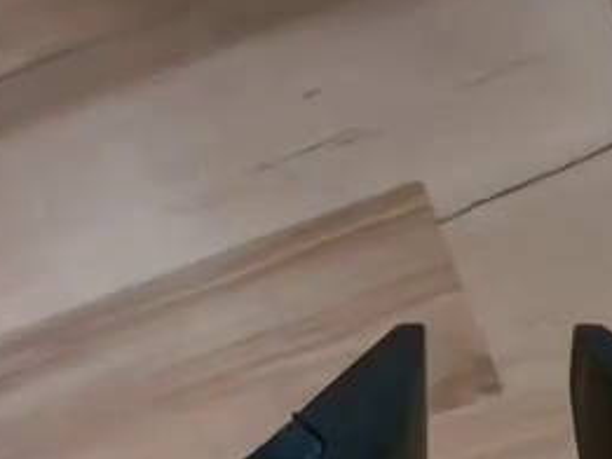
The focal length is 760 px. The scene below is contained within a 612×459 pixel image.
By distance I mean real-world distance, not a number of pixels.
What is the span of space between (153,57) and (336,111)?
32 millimetres

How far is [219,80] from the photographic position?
0.132 metres

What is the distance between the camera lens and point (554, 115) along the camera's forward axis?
12.3 centimetres

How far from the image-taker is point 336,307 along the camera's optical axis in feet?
0.455

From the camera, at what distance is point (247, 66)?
0.427ft

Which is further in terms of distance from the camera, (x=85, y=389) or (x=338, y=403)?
(x=85, y=389)

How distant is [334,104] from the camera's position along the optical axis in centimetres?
12.9

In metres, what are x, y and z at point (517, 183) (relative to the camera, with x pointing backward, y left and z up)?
(-0.127, -0.036, 0.008)

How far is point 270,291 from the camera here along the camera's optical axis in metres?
0.140

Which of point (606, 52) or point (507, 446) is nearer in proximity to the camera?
point (606, 52)

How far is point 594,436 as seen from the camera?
0.087 meters

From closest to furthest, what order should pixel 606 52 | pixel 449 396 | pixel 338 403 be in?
pixel 338 403 → pixel 606 52 → pixel 449 396

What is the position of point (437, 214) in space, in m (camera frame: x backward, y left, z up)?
(-0.131, -0.023, 0.003)

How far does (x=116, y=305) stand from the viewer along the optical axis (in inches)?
5.75

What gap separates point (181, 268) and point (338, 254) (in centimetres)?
2.8

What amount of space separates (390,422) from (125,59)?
8.5cm

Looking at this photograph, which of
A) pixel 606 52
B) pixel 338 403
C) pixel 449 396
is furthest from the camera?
pixel 449 396

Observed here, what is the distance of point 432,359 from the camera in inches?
5.44

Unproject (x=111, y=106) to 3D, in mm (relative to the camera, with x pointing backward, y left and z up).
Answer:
(-136, 32, 21)

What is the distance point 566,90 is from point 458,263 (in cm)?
3.5

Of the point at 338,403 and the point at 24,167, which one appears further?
the point at 24,167
